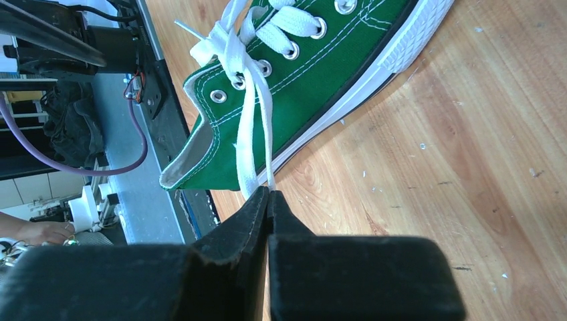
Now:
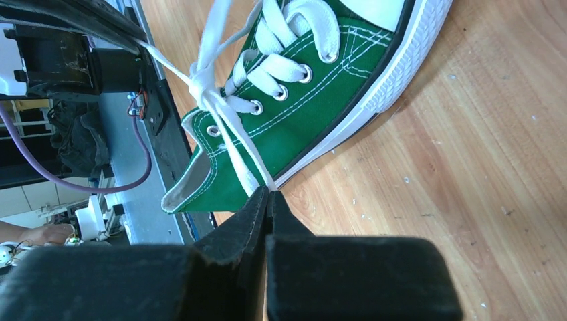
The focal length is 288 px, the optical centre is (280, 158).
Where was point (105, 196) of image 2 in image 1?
[100, 186]
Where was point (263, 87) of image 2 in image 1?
[272, 44]
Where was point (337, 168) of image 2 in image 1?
[347, 139]
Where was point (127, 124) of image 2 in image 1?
[123, 110]
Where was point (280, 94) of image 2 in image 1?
[291, 52]
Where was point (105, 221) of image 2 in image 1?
[99, 212]
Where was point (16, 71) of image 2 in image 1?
[5, 47]
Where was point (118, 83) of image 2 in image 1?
[113, 63]
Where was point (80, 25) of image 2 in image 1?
moved
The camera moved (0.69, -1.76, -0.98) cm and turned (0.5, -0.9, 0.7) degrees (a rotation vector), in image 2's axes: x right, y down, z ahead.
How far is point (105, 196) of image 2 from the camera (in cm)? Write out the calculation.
In image 1: (100, 186)
Lens distortion: small
Without the rotation = (100, 186) rotated by (-0.5, 0.9, -0.7) degrees = (106, 190)
Shift in y = 190 - 196 = -6 px, too small to triangulate
Depth by eye ≈ 86.9 cm
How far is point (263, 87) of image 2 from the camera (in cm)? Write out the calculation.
In image 1: (272, 44)
Lens distortion: small
Without the rotation = (272, 44) rotated by (-0.5, 0.9, -0.7) degrees = (275, 47)
Shift in y = 47 - 87 = -40 px
Pixels from centre = 47 - 158 = -111 px
Depth = (focal length × move down - pixels from centre × move ahead) / shift = (288 × (-1.76) - (-111) × (-0.98)) / (-40) = (-506.88 - 108.78) / (-40) = -615.66 / (-40) = 15.4 cm
